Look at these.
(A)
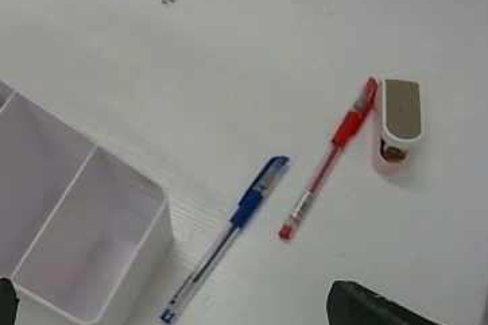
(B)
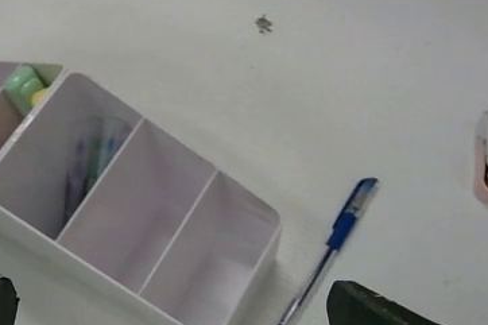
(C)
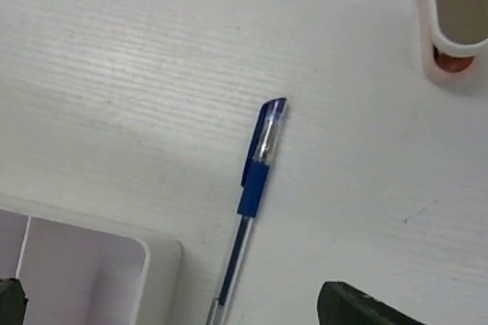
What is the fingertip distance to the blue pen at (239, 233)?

14.2 cm

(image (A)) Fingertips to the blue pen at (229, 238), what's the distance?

23.0 cm

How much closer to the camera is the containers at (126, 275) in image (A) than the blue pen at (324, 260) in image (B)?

8.2 cm

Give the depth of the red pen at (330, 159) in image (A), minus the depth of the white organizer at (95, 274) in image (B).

8.6 cm

